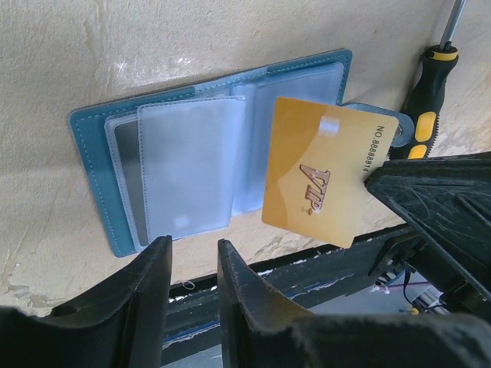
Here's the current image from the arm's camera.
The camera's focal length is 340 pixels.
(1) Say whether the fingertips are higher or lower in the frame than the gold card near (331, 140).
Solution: lower
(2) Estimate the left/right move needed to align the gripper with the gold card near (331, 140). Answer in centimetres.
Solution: right by 6.4 centimetres
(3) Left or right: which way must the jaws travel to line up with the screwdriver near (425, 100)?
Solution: right
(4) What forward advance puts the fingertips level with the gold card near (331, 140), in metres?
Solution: ~0.040 metres
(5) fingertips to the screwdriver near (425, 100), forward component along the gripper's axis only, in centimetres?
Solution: ~12.3 centimetres
